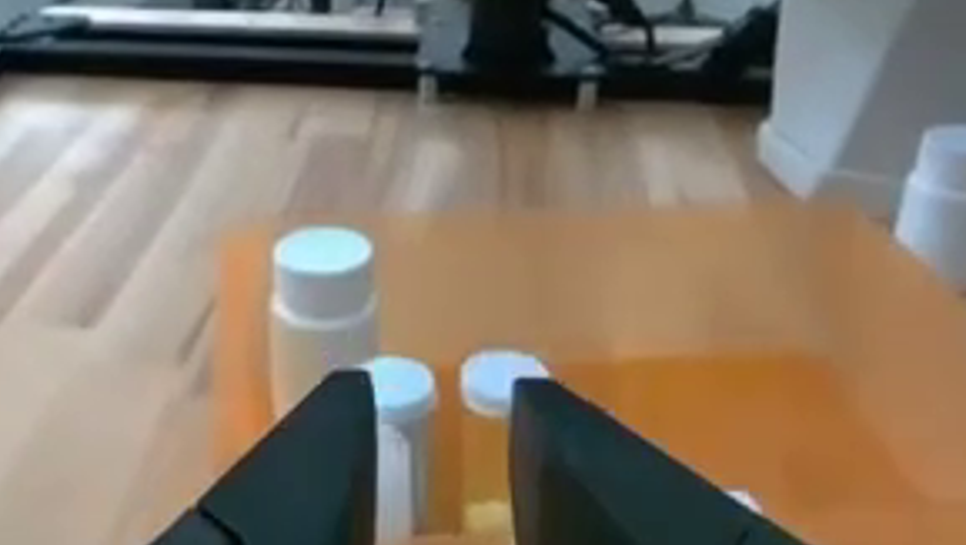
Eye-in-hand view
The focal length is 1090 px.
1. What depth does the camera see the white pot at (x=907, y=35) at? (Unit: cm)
Around 51.8 cm.
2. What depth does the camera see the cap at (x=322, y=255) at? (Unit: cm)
Around 38.2 cm.
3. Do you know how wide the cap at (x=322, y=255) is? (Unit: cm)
About 3.4 cm, judging by the image.
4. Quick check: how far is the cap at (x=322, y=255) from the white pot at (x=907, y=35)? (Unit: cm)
Best guess: 32.6 cm.
